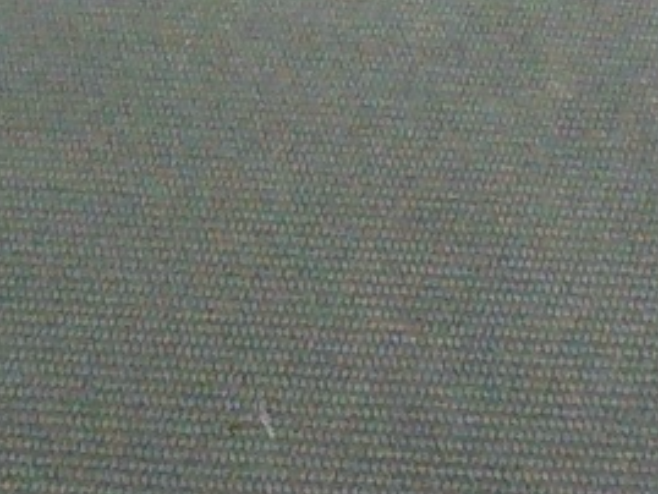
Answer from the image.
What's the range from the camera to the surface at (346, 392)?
17 centimeters.
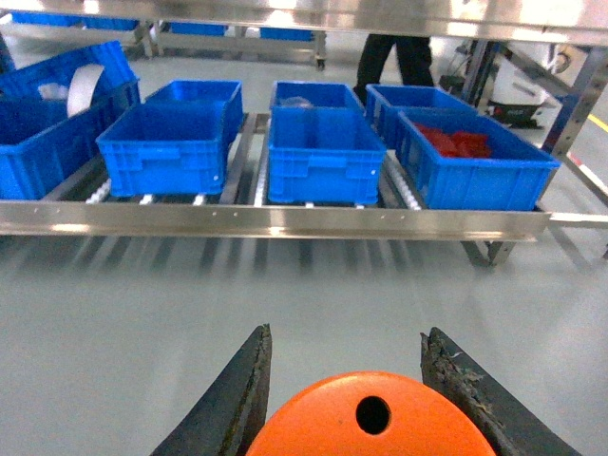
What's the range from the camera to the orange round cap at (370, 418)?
7 centimeters.
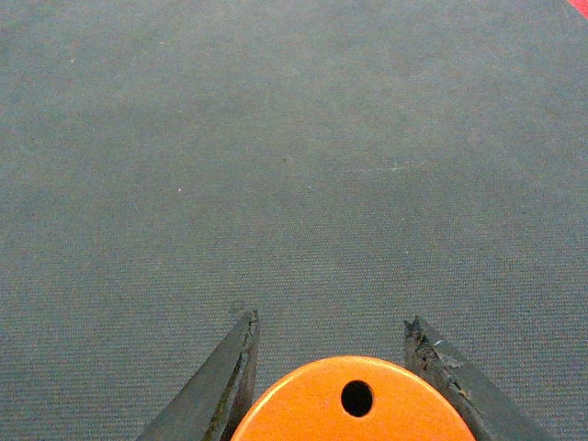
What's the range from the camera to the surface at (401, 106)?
35 centimeters.
